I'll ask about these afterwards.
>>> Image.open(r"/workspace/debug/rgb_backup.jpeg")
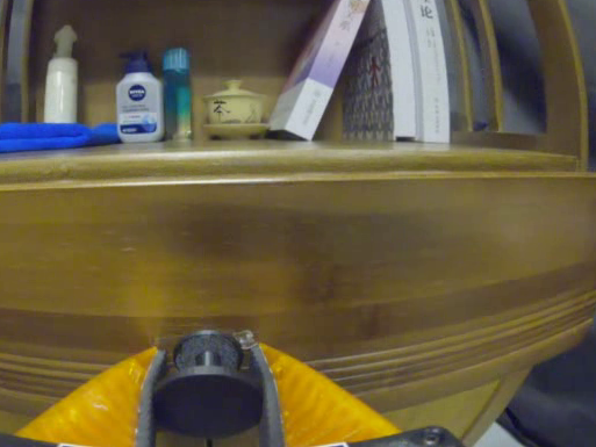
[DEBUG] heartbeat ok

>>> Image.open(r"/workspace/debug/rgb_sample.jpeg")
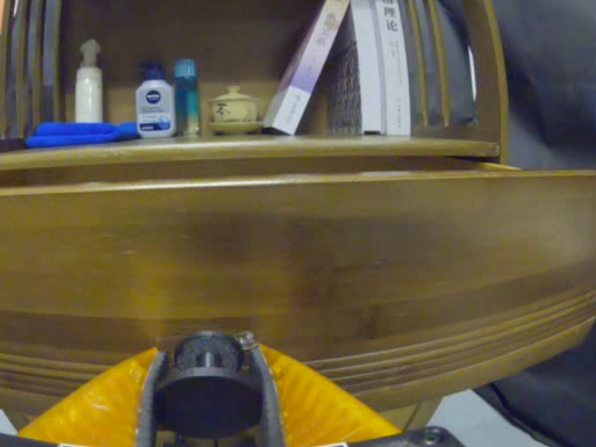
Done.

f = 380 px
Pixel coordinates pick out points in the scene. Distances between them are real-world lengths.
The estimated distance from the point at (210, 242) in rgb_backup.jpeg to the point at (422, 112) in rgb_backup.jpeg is 31.9cm.
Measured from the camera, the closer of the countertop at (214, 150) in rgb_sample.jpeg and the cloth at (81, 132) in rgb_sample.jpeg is the countertop.
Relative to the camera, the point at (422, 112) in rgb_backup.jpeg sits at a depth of 37.2cm.
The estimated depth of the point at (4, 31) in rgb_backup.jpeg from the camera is 29.7cm.
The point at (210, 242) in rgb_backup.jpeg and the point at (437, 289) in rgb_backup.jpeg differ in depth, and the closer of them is the point at (210, 242) in rgb_backup.jpeg.
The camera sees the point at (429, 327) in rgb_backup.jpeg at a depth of 18.3cm.
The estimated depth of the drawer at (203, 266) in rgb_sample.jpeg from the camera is 13.5cm.
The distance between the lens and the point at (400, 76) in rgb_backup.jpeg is 36.4cm.
